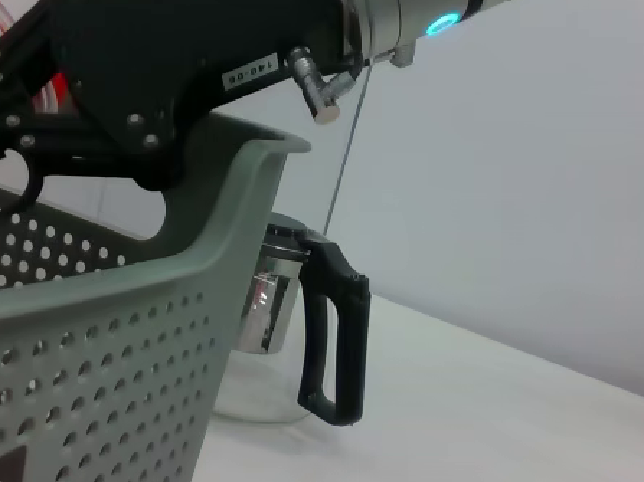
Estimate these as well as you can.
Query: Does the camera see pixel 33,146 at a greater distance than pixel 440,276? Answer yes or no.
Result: no
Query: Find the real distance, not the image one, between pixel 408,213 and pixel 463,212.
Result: roughly 0.059m
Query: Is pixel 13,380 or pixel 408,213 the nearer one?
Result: pixel 13,380
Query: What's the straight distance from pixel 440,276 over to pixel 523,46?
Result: roughly 0.248m
